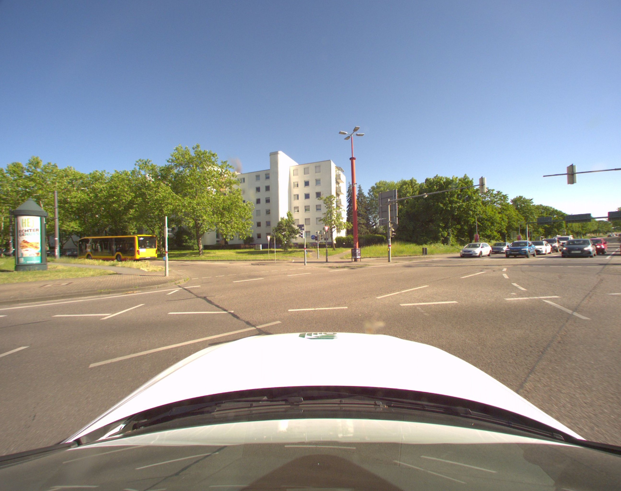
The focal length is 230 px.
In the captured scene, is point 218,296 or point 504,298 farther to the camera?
point 218,296

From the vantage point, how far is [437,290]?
24.8 feet

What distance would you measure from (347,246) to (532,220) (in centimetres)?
6843

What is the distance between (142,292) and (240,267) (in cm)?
933

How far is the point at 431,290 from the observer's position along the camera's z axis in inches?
300

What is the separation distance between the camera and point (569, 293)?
6539mm

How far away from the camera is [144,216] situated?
3022 centimetres

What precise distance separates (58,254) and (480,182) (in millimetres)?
44785

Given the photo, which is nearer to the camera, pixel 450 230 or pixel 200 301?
pixel 200 301

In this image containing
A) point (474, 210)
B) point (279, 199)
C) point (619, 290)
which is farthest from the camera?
point (279, 199)

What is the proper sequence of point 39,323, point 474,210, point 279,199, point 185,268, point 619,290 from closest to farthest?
point 39,323
point 619,290
point 185,268
point 474,210
point 279,199

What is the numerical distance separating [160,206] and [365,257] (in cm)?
2577

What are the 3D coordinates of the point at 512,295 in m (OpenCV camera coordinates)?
(5.46, 1.41, 6.43)

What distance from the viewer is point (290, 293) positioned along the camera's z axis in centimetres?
802

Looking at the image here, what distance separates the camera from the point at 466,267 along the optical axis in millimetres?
13823

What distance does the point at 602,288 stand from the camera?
7076 mm

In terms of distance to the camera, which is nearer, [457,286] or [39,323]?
[39,323]

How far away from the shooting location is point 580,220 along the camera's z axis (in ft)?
184

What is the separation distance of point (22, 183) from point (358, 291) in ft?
170

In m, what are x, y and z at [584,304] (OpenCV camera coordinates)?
(6.20, 1.36, 5.35)

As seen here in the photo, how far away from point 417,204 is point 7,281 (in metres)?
44.8

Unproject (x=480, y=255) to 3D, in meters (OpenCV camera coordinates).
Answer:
(16.26, 1.10, 22.74)

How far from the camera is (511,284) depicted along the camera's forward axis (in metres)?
8.14
